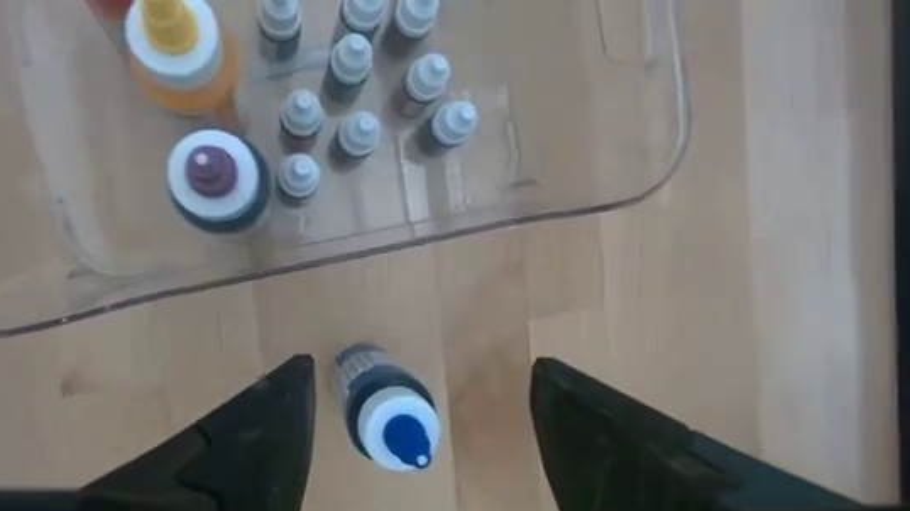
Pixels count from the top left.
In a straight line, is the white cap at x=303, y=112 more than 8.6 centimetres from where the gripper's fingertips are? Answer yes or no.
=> Yes
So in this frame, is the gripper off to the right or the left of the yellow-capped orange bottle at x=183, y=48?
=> right
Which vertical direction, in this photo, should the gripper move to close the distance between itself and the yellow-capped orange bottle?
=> up
